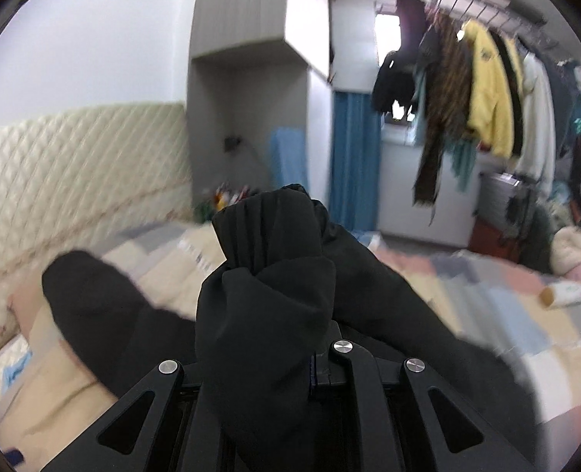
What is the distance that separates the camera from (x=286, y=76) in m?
0.99

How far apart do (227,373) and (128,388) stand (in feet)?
0.89

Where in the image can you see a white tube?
[566, 293]

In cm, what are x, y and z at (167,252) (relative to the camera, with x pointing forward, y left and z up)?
(50.1, 28.9, -3.8)

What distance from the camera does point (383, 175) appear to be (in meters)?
1.80

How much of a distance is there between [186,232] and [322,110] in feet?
3.70

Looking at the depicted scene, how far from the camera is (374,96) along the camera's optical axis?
1.26 m

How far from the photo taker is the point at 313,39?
0.90 meters

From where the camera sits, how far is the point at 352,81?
4.773 feet

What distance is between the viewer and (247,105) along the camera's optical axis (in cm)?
111.3

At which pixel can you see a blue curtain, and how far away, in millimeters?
[351,157], 1722 millimeters

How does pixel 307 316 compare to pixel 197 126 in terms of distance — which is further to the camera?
pixel 197 126

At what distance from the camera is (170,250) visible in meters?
0.51

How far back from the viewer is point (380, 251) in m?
0.68

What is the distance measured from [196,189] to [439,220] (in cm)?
192.1

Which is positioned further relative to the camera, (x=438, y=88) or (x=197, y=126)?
(x=197, y=126)

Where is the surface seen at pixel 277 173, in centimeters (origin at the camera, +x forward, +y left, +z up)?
(83.0, 4.5, 22.6)

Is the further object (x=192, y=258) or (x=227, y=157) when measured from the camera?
(x=227, y=157)

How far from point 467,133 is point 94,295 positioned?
5.187ft
